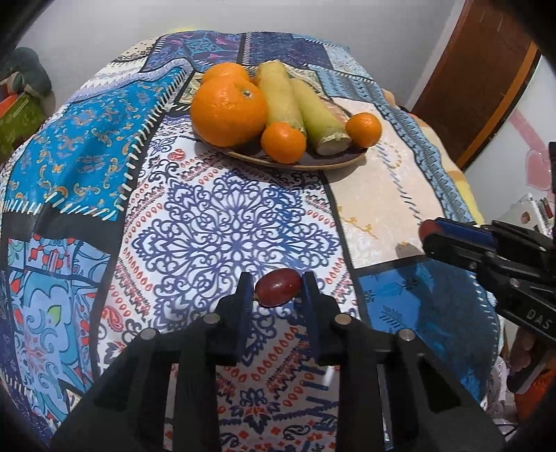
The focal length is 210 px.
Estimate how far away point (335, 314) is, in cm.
8.4
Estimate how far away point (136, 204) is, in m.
0.135
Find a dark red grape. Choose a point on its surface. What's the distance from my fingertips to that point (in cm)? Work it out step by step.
Where the fingertips would meet: at (278, 280), depth ≈ 13.1 cm
Dark red grape: at (278, 286), depth ≈ 11.4 cm
Ahead = object depth − fingertip depth = 11.4 − 13.1 = -1.7 cm
Right of the fingertips ≈ 0.0 cm
Down from the fingertips ≈ -0.1 cm
Straight-line distance = √(ahead² + right² + down²) = √((-1.7)² + 0.0² + (-0.1)²) = 1.7 cm
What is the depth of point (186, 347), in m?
0.061
